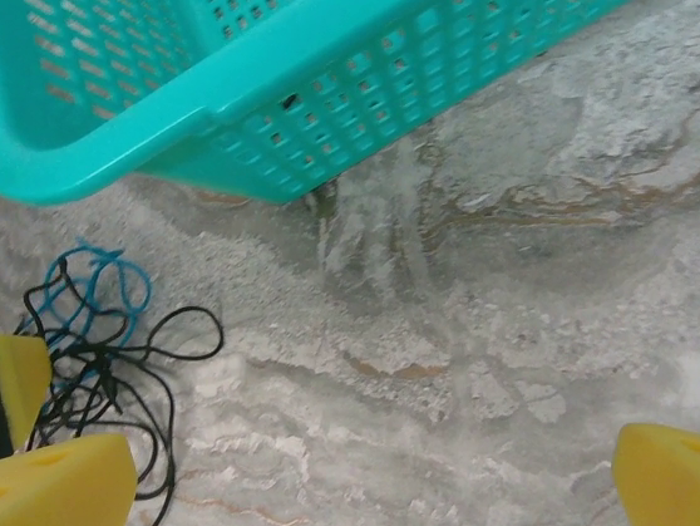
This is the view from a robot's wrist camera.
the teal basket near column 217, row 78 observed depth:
0.10 meters
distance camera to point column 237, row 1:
0.25 meters
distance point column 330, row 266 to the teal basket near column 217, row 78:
0.11 meters
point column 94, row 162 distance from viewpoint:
0.11 meters
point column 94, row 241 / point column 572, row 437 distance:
0.23 meters
